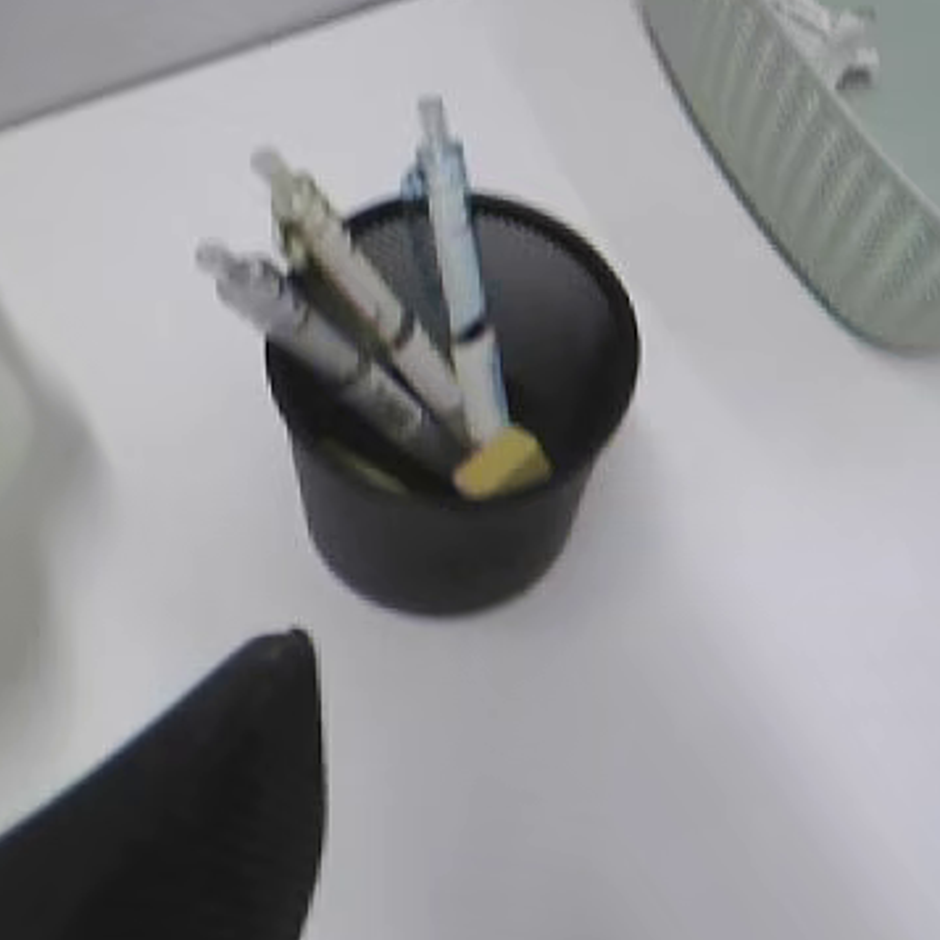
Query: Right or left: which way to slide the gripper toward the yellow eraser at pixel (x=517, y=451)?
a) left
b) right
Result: a) left
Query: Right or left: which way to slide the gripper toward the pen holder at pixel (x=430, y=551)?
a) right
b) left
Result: b) left
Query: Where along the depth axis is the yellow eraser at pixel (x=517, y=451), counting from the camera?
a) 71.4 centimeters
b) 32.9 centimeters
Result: b) 32.9 centimeters
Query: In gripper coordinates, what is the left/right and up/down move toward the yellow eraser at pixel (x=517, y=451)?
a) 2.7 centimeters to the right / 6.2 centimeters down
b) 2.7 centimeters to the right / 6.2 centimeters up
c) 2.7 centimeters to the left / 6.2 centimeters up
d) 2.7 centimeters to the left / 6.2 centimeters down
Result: d) 2.7 centimeters to the left / 6.2 centimeters down
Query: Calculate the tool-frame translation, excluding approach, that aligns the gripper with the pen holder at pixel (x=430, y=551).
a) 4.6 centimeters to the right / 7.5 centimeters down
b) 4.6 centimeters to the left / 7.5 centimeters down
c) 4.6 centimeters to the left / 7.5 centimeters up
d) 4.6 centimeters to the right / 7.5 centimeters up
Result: b) 4.6 centimeters to the left / 7.5 centimeters down
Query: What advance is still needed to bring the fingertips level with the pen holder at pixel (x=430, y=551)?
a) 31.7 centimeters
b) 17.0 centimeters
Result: b) 17.0 centimeters
